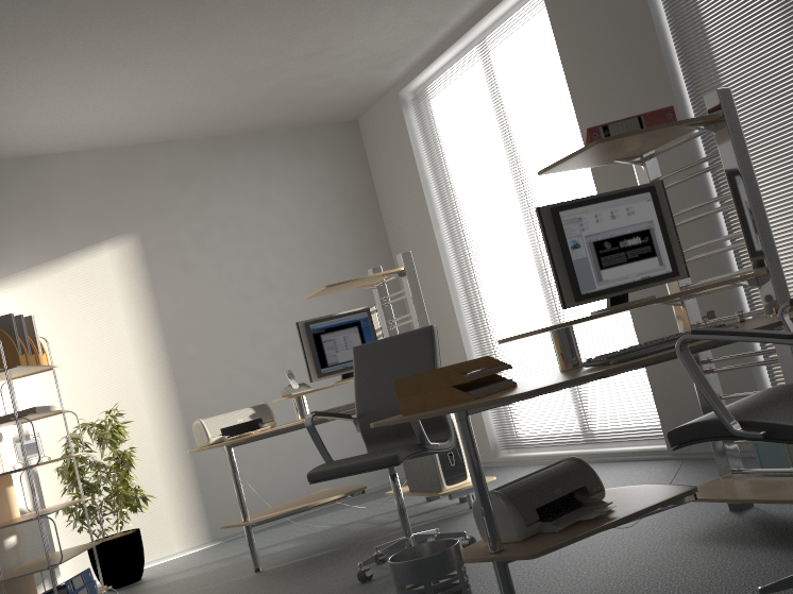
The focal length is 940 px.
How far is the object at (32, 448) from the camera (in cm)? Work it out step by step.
Edge pixels: (21, 433), (36, 465)
Actual size ≈ 18.6 cm
Size in pixels = √((36 - 21)² + (465 - 433)²) = 35 px
Depth = focal length · actual size / size in pixels = 940 · 18.6 / 35 = 499.5 cm
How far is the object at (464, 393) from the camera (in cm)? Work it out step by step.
Edge pixels: (400, 409), (515, 383)
Actual size ≈ 37.9 cm
Size in pixels = √((515 - 400)² + (409 - 383)²) = 118 px
Depth = focal length · actual size / size in pixels = 940 · 37.9 / 118 = 301.9 cm
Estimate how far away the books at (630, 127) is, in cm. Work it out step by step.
Edge pixels: (585, 137), (675, 112)
Actual size ≈ 35.0 cm
Size in pixels = √((675 - 585)² + (137 - 112)²) = 93 px
Depth = focal length · actual size / size in pixels = 940 · 35.0 / 93 = 353.8 cm
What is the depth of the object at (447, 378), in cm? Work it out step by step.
Edge pixels: (398, 395), (510, 365)
Actual size ≈ 37.2 cm
Size in pixels = √((510 - 398)² + (395 - 365)²) = 116 px
Depth = focal length · actual size / size in pixels = 940 · 37.2 / 116 = 301.4 cm
